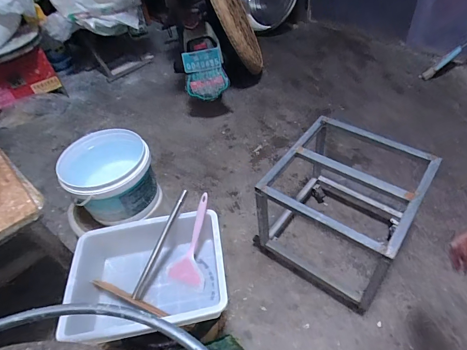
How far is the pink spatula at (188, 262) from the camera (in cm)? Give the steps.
Endpoints: (204, 192), (199, 288)
Actual span: about 24.5 cm
Apparent span = sqrt((204 - 199)^2 + (288 - 192)^2) = 96 px
Focal length: about 310 px
Distance from the camera = focal length * actual span / apparent span = 310 * 24.5 / 96 = 79.1 cm
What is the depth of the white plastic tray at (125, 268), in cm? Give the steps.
Endpoints: (64, 293), (224, 261)
Actual span: about 41.1 cm
Apparent span = sqrt((224 - 64)^2 + (293 - 261)^2) = 163 px
Distance from the camera = focal length * actual span / apparent span = 310 * 41.1 / 163 = 78.2 cm
